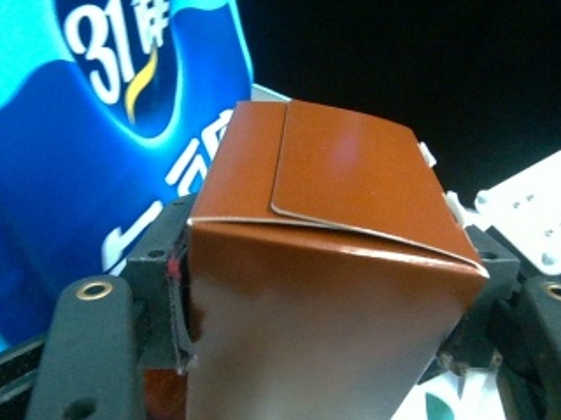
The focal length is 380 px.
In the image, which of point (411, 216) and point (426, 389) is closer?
point (411, 216)

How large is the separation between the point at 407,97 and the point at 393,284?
80.3 centimetres

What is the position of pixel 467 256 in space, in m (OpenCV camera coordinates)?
(0.034, 0.008, 0.069)

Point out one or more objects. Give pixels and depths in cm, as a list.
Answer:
- blue snack pouch (28, 132): 8.0 cm
- brown carton (326, 261): 6.7 cm

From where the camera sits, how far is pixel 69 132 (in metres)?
0.09

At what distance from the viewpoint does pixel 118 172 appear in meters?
0.11

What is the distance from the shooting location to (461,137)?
80.0 cm

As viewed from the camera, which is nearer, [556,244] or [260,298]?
[260,298]

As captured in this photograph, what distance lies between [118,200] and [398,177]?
0.08 metres

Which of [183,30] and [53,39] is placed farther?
[183,30]

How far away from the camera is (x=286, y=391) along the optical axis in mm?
91

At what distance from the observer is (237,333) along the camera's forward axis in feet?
0.26

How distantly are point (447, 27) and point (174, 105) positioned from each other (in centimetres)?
73.1

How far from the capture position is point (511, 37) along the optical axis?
693 mm

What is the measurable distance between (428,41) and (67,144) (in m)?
0.79

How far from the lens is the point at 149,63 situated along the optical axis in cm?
12.7

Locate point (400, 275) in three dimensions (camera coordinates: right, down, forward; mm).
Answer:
(21, 12, 68)

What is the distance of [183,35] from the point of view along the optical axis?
14.5 centimetres
